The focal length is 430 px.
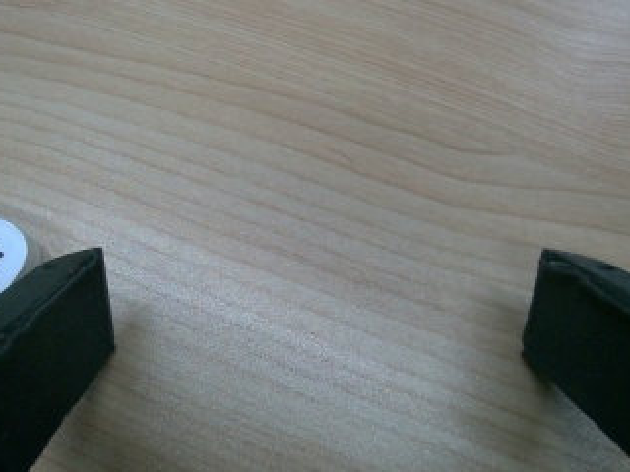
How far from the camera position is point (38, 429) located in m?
0.06

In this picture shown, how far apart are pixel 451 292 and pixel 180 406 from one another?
2.60 inches

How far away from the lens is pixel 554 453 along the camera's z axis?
89mm

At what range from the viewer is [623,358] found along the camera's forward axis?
0.07 meters

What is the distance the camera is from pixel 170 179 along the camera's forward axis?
0.366ft

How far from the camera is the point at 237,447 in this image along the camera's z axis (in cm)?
8.5

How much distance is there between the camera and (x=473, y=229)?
0.365 ft

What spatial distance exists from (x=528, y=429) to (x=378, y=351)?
0.03 metres

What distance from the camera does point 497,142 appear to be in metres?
0.12

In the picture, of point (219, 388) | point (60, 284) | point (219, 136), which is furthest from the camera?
point (219, 136)

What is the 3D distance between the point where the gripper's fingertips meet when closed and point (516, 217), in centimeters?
5.3

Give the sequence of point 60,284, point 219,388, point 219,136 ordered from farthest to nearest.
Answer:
point 219,136, point 219,388, point 60,284

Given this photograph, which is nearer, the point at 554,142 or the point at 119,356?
the point at 119,356

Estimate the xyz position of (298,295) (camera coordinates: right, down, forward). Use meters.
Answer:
(-0.004, 0.014, 0.100)

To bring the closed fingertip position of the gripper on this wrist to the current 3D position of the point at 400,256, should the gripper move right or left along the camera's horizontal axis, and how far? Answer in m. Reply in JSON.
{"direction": "right", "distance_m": 0.021}

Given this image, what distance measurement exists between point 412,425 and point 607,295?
0.143 ft

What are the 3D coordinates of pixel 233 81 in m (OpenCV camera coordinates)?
(-0.025, -0.047, 0.129)

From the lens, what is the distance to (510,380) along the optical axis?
95 mm

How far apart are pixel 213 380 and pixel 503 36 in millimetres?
138

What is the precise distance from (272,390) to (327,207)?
4.7 centimetres

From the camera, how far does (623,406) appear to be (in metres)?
0.07

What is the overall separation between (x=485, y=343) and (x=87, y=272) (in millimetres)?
83

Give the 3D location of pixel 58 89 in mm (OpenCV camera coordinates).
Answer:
(-78, -45, 123)

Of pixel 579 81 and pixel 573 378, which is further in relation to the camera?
pixel 579 81

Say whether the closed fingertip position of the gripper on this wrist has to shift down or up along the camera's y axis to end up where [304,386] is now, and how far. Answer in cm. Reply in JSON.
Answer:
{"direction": "down", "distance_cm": 2.6}

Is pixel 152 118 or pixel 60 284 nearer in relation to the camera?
pixel 60 284

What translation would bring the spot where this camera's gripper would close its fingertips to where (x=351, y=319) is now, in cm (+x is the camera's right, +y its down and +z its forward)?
(0.9, 1.3, -1.4)
